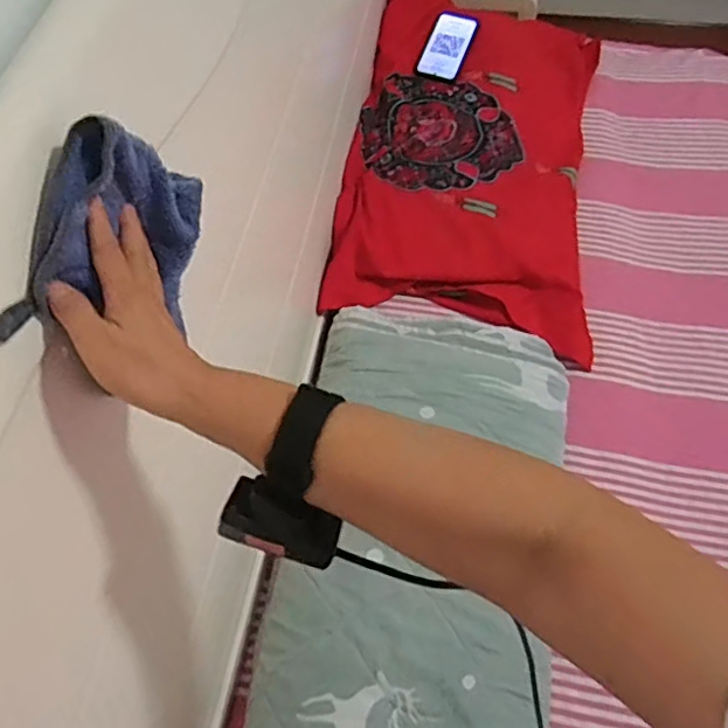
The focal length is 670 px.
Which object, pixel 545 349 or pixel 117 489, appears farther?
pixel 545 349

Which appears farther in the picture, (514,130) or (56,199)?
(514,130)

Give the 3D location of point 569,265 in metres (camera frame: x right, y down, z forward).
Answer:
(0.320, -0.158, 1.031)

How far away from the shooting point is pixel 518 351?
0.903m

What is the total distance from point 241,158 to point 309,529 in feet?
1.365

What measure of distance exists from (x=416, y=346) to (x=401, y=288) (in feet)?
0.455

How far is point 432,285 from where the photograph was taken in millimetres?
974

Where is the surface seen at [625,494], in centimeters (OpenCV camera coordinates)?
(33.5, 16.0, 89.3)

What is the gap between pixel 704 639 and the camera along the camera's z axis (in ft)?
0.890

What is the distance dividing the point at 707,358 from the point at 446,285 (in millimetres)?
384

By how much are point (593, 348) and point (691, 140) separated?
0.556 meters

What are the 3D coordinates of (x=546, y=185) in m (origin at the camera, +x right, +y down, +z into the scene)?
(0.301, -0.300, 1.075)

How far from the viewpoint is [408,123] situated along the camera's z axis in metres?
1.076

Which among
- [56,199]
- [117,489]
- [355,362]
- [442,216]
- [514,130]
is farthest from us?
[514,130]

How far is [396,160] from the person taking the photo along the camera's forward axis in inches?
40.45

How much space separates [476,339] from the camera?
34.93 inches

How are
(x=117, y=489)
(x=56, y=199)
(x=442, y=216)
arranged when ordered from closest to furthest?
(x=56, y=199)
(x=117, y=489)
(x=442, y=216)

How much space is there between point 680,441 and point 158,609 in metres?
0.776

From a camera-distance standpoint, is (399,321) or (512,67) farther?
(512,67)

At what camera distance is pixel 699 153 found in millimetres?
1226

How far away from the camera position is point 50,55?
448mm

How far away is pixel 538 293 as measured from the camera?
0.981m

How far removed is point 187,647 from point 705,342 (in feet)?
2.563
